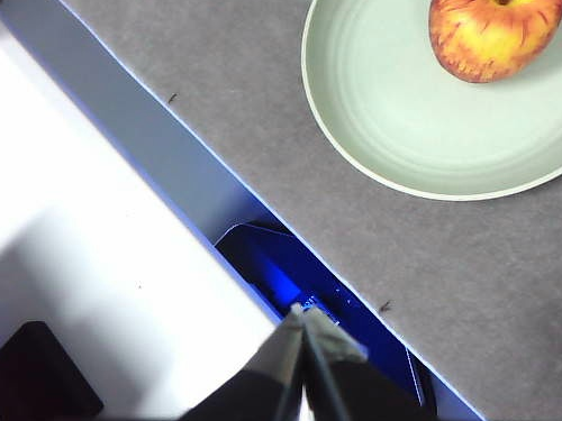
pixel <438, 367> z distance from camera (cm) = 30
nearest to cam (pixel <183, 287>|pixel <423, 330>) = pixel <423, 330>
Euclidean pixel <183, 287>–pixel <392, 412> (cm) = 29
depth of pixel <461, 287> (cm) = 30
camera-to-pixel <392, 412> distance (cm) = 8
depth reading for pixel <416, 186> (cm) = 31
